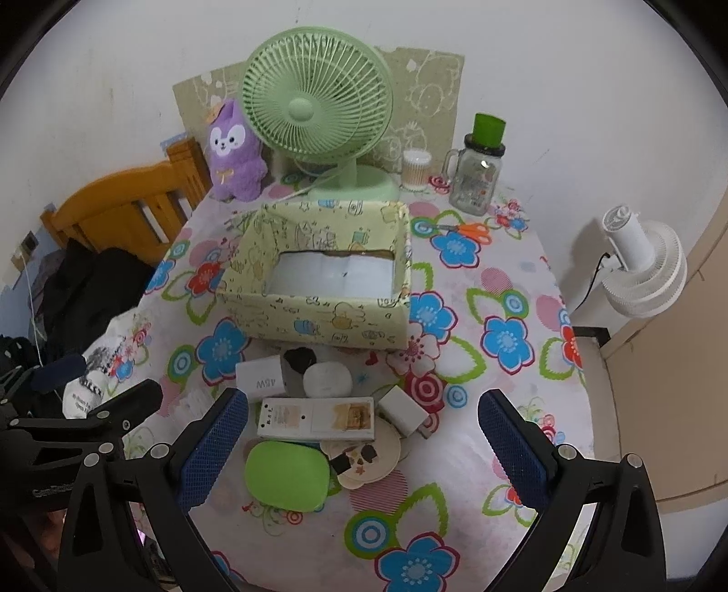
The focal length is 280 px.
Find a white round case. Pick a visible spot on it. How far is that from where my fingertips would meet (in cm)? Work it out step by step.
Where the fingertips would meet: at (364, 388), depth: about 12.9 cm
White round case: at (328, 380), depth: about 29.2 cm
Forward = object depth - fingertip depth = 29.2 - 12.9 = 16.3 cm
Right of the fingertips: about -3.7 cm
Down from the fingertips: about 3.7 cm
Straight-line distance = sqrt(forward^2 + right^2 + down^2) = sqrt(16.3^2 + (-3.7)^2 + 3.7^2) = 17.1 cm
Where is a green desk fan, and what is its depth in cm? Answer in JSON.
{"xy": [319, 109], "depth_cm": 27.2}
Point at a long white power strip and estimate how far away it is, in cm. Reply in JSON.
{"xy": [316, 418], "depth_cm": 26.1}
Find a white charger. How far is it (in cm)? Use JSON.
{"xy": [262, 378], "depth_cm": 28.7}
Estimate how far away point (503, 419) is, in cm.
8.5
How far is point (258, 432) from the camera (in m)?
0.26
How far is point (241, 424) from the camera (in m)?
0.10
